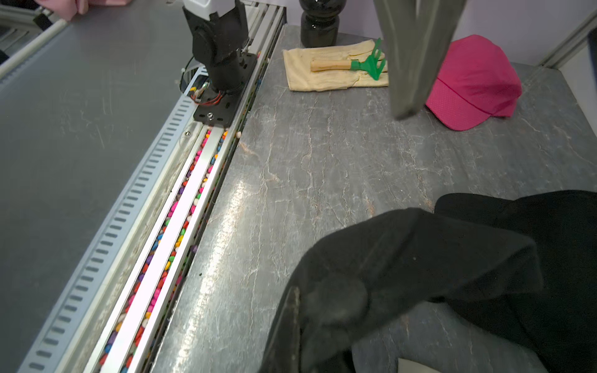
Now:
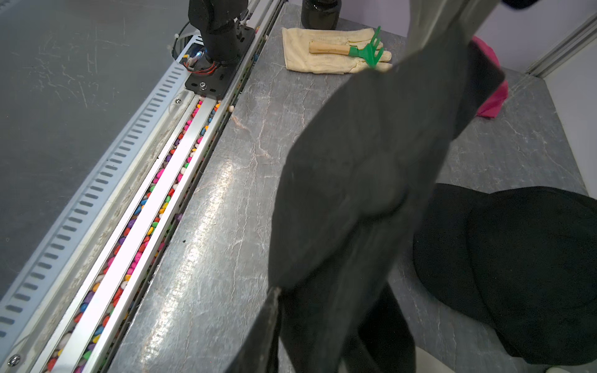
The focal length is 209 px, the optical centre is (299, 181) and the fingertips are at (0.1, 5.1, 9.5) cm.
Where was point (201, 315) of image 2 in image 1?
[221, 351]
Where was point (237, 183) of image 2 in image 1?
[249, 210]
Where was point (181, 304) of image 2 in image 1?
[200, 341]
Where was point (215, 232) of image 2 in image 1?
[230, 263]
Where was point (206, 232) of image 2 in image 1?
[221, 264]
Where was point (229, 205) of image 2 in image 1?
[242, 234]
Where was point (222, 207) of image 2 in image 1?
[236, 236]
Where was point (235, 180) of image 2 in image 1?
[247, 207]
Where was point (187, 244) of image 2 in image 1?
[203, 278]
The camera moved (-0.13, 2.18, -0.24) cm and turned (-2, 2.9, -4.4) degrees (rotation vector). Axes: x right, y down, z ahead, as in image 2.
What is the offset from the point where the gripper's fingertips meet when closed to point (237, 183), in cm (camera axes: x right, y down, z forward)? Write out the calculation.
In image 1: (249, 210)
Lens distortion: small, but non-square pixels can throw off triangulation
Estimated depth ~ 32.9 cm
Right of the camera = (x - centre x) * depth / focal length = (237 - 299) * 32.9 / 209 = -9.8 cm
Down from the camera = (y - centre y) * depth / focal length = (183 - 181) * 32.9 / 209 = 0.3 cm
From the fingertips = (right, down, depth) - fingertips = (-9.8, 0.3, 32.9) - (0.1, 5.1, 9.5) = (-9.9, -4.8, 23.4) cm
Between the fingers? no
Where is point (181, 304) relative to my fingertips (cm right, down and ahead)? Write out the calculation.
In image 1: (200, 341)
Lens distortion: small, but non-square pixels can throw off triangulation
Estimated depth ~ 25.7 cm
Right of the camera ~ -14.6 cm
Down from the camera ~ 14.1 cm
From the fingertips = (right, down, depth) - fingertips = (-14.6, 14.1, 25.7) - (0.1, 5.1, 9.5) = (-14.7, 9.0, 16.2) cm
Between the fingers? no
